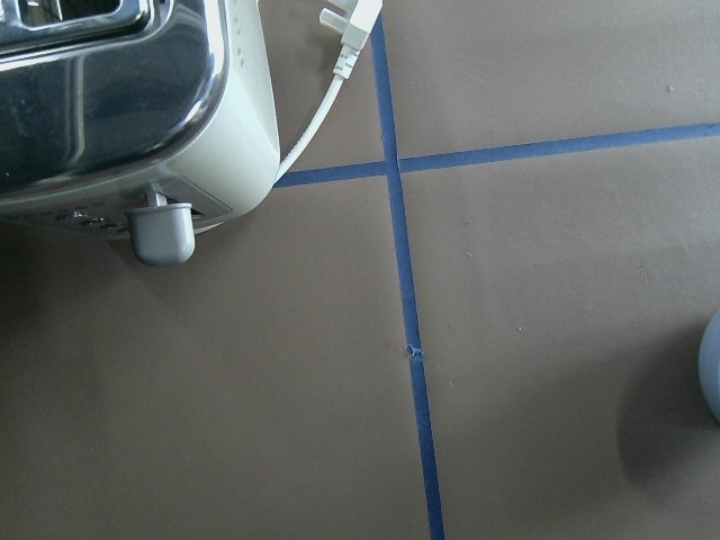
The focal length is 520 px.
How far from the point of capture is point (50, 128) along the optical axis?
0.610 ft

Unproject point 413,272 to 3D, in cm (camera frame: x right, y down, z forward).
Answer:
(3.8, 0.0, 37.7)

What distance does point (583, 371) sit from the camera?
1.241ft

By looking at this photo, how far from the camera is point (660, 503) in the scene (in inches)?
14.90

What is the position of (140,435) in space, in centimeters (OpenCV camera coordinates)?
(-15.8, 11.7, 37.5)

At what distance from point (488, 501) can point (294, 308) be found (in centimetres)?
19.8

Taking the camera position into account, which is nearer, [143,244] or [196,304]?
[143,244]

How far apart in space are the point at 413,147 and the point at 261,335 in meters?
0.17

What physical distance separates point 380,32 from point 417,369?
245 mm

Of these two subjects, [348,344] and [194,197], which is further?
[348,344]

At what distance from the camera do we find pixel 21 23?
0.605 ft

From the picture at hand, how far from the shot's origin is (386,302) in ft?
1.24

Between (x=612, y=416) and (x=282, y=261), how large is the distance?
0.864ft

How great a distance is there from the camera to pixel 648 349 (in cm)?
37.9

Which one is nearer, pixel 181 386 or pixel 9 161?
pixel 9 161

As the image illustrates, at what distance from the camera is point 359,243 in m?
0.38

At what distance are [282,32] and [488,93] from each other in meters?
0.15

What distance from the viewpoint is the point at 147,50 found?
18.7cm

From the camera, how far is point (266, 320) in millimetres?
376

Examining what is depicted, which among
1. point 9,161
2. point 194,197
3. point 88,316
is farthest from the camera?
point 88,316

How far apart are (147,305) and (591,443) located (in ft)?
1.10

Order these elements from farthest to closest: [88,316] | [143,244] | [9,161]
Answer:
[88,316]
[143,244]
[9,161]

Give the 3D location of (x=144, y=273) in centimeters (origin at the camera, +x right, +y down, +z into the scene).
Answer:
(-15.5, 0.1, 37.5)
